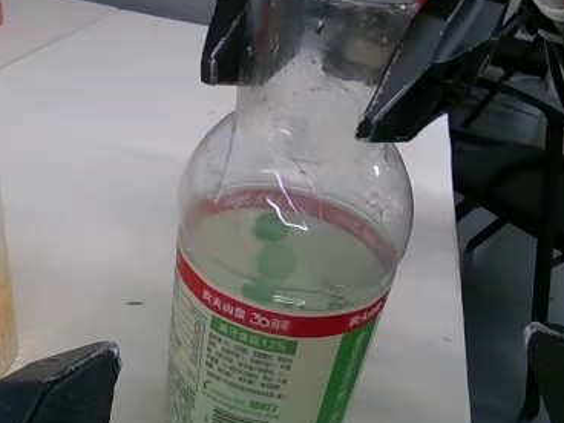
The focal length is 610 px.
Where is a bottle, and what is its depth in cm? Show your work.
Position in the image: (293, 206)
Endpoints: (180, 211), (406, 242)
Apparent size = sqrt((406 - 180)**2 + (242 - 211)**2) = 228 px
Physical size ~ 6.0 cm
Depth = focal length * physical size / apparent size = 610 * 6.0 / 228 = 16.1 cm
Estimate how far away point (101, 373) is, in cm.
9.2
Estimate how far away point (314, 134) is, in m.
0.142
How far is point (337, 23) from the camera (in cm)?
12.7
